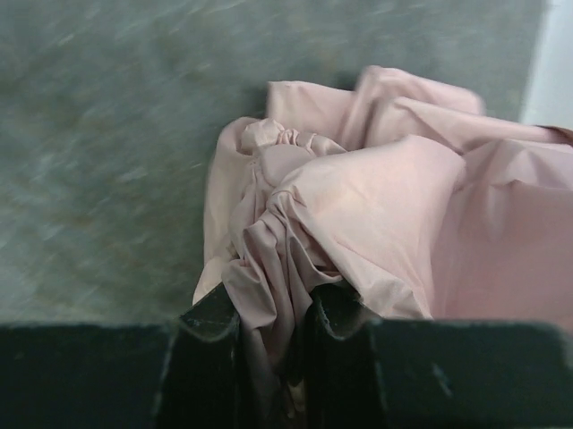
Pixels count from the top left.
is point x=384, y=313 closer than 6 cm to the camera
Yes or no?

no

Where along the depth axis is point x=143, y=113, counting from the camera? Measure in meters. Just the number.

0.150

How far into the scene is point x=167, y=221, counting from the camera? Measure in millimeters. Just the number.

177

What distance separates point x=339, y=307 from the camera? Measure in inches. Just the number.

3.4

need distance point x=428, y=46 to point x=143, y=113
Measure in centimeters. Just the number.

23.7

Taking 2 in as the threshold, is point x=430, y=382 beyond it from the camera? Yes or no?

no

